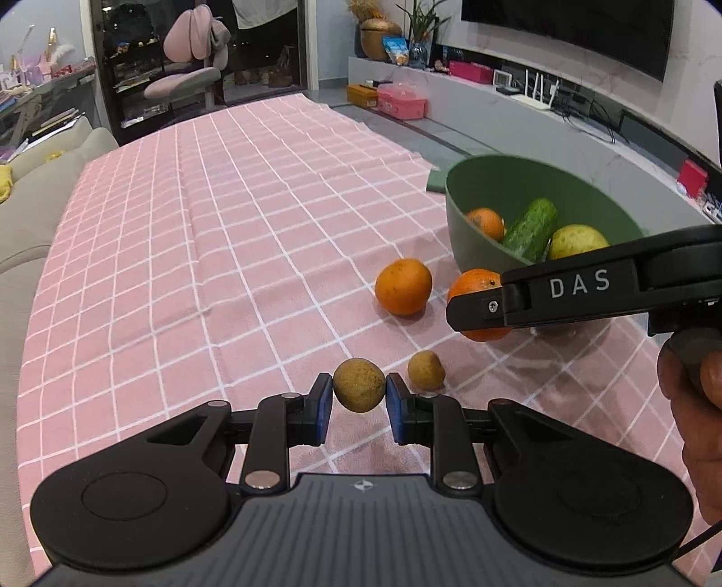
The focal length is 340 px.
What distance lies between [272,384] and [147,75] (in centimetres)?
274.6

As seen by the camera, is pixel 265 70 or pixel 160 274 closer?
pixel 160 274

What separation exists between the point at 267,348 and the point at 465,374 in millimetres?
146

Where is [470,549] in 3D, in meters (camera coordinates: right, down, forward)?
(0.016, 0.038, 0.038)

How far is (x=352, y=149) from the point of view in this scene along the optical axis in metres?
0.493

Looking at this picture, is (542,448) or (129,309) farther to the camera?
(129,309)

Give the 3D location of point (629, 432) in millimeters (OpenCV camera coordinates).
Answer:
(206, 103, 182)

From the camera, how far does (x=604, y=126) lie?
124.2 centimetres

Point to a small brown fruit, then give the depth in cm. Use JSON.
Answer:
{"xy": [359, 385], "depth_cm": 14.4}

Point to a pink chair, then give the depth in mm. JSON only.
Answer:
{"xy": [180, 83], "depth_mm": 1422}

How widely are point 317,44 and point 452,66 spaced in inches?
53.25

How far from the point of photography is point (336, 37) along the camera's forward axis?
2.266 m

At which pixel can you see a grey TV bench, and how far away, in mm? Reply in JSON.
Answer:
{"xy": [519, 113], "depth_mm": 1328}

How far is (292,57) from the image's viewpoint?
2.679 m

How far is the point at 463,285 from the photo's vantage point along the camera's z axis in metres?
0.182

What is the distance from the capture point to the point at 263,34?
2572 millimetres

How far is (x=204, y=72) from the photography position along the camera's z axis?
1.495 metres

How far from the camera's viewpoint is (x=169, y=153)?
53.2 cm

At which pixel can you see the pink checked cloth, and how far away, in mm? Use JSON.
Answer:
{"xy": [217, 253], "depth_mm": 315}

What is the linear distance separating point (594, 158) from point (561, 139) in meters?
0.188

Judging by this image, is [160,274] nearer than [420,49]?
Yes
